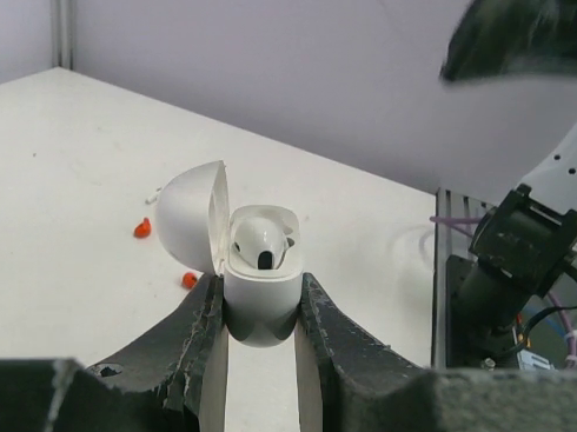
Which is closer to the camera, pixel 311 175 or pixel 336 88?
pixel 311 175

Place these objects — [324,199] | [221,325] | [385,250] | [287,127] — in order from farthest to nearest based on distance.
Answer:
[287,127], [324,199], [385,250], [221,325]

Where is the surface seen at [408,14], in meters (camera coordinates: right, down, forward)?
(0.172, -0.290, 0.680)

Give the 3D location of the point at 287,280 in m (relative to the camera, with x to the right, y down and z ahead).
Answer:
(0.000, 0.016, 0.112)

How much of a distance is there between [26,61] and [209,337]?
85.5cm

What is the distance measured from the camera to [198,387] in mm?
80

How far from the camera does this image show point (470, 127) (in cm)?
73.1

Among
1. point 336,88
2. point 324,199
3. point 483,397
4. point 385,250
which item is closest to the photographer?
point 483,397

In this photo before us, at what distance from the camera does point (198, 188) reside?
0.387ft

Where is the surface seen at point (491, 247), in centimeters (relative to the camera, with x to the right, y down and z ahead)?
(19.2, 3.0, 44.5)

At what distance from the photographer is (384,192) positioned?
2.343 ft

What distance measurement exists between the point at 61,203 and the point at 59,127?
0.19m

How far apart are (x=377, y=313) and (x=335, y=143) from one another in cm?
38.9

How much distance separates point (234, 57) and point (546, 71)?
2.384 ft

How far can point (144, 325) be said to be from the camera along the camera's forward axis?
0.39 m

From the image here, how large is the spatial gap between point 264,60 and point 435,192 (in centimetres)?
35.9

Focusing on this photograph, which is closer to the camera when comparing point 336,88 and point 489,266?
point 489,266

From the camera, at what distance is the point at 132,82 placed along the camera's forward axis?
84.3 cm

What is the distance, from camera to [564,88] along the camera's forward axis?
2.213 ft

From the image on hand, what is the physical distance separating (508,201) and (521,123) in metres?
0.33

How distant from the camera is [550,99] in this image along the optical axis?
0.69 m

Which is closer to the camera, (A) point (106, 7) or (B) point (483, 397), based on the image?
(B) point (483, 397)

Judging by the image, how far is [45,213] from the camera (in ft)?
1.56
